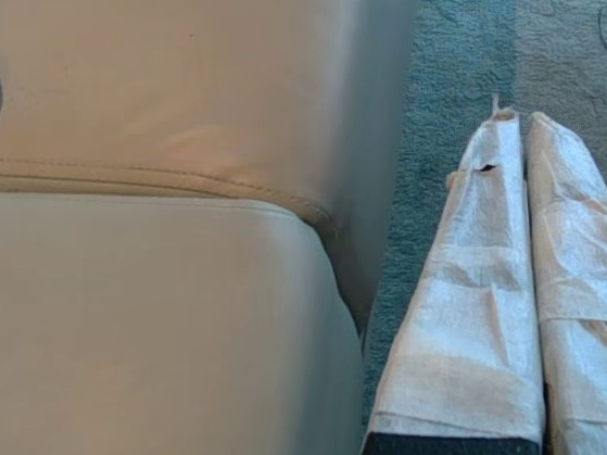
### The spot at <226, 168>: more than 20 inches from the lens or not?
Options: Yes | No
No

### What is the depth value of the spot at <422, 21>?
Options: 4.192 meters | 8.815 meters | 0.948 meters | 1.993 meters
0.948 meters

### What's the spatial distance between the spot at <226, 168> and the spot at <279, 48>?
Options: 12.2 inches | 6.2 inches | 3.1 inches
3.1 inches

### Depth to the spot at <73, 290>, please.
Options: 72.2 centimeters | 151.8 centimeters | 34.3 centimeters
34.3 centimeters

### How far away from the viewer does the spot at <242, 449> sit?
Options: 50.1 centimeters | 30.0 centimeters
30.0 centimeters

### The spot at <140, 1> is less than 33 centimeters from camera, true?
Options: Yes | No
No

